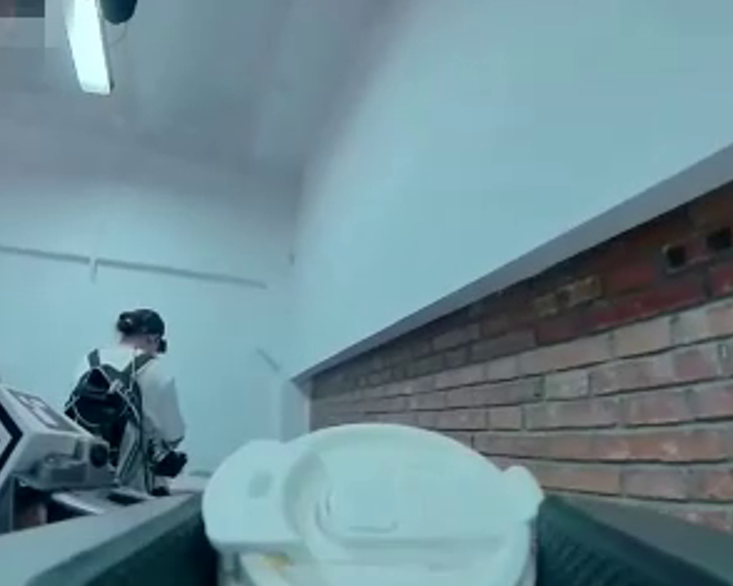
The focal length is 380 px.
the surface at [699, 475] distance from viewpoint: 388 mm
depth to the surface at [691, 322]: 447 mm
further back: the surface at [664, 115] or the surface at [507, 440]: the surface at [507, 440]
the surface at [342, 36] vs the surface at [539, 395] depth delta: 1129 mm
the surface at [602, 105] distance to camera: 492 mm
